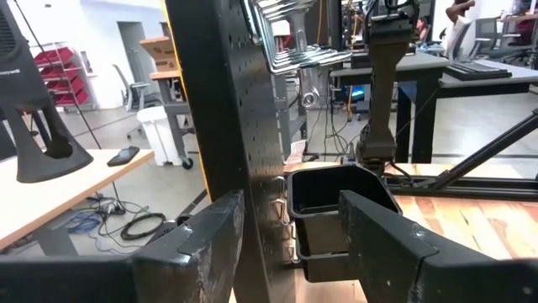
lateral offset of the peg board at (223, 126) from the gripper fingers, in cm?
3.8 to the left
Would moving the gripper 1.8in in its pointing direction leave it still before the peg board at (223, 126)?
yes
